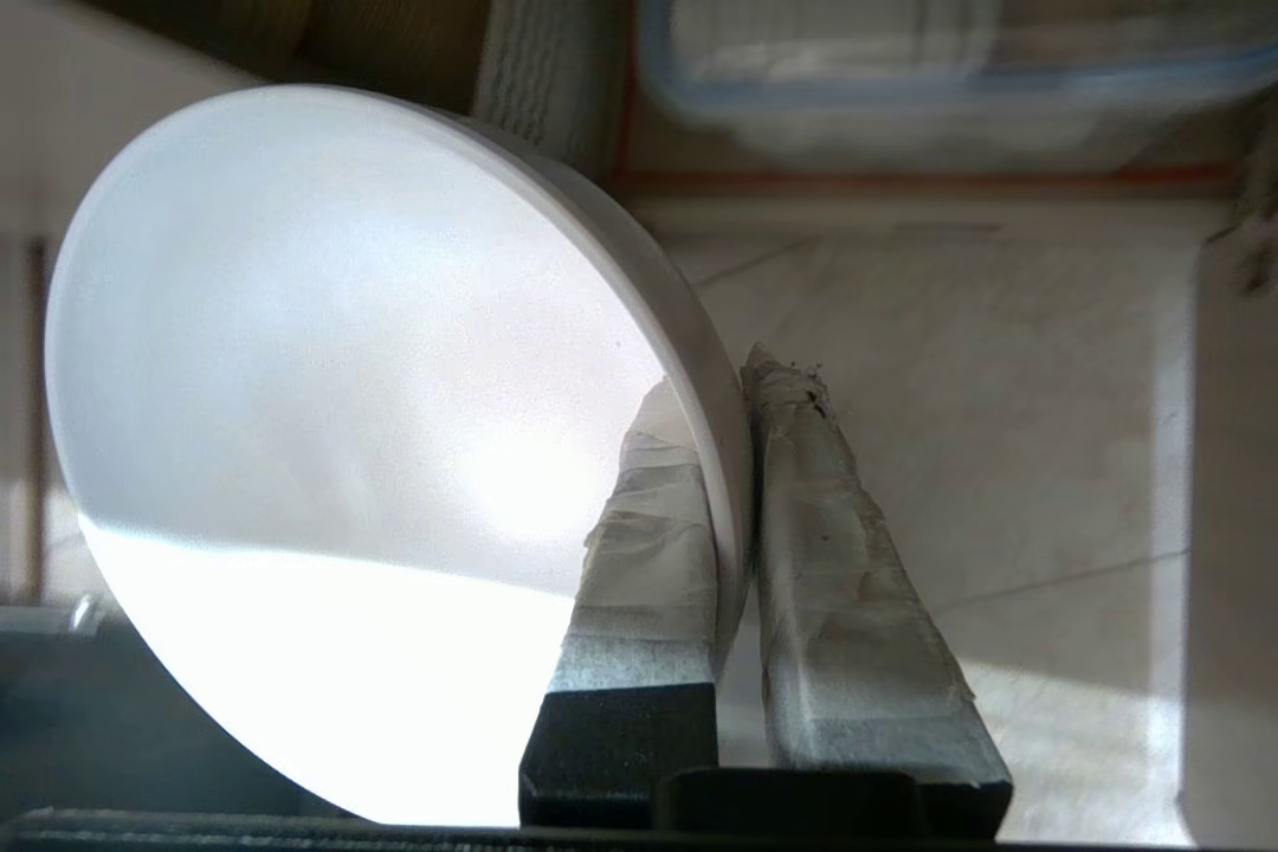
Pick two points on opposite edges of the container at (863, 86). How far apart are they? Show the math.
Real size ≈ 27.1 cm
Endpoints: (645, 86), (1267, 86)
Size in pixels = 1267 − 645 = 622 px
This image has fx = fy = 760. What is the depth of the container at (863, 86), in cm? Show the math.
Distance from the camera = focal length × real size / size in pixels = 760 × 27.1 / 622 = 33.1 cm
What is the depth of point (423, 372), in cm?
14.2
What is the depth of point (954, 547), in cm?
63.5
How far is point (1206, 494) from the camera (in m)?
0.497
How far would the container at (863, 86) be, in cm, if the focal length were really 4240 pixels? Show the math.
Distance from the camera = focal length × real size / size in pixels = 4240 × 27.1 / 622 = 184.7 cm
